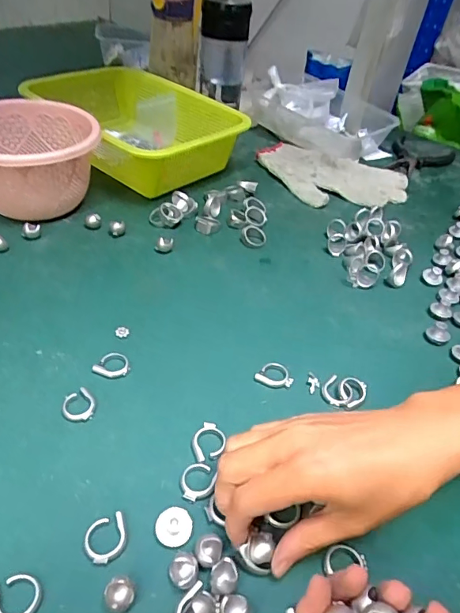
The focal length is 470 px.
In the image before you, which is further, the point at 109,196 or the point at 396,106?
the point at 396,106

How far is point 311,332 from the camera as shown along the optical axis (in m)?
0.416

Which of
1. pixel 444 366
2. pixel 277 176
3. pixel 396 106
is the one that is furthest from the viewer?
pixel 396 106

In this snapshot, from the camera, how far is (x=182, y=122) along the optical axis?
680 mm

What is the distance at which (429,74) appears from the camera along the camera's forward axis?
168.6 cm

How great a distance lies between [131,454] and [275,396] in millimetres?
115

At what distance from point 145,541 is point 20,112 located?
490 mm

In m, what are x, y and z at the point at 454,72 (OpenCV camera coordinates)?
(0.834, -0.872, 1.732)

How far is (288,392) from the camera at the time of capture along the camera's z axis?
0.361 meters

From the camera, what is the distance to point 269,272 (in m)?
0.481

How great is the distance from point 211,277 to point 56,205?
0.617 ft

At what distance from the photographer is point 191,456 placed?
0.313 meters

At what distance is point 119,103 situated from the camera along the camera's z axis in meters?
0.731

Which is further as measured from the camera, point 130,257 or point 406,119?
point 406,119

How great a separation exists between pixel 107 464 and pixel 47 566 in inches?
2.66

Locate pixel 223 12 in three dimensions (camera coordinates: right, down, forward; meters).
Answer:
(-0.009, -0.388, 0.614)

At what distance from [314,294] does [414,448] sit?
0.230 meters

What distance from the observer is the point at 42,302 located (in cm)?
41.8

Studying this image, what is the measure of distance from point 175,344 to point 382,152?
551 mm

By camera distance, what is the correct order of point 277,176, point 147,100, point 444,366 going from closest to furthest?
point 444,366 → point 277,176 → point 147,100

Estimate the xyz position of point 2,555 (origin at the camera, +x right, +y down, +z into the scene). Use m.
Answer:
(-0.125, 0.137, 0.256)

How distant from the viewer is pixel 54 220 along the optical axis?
516mm

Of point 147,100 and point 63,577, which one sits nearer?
point 63,577
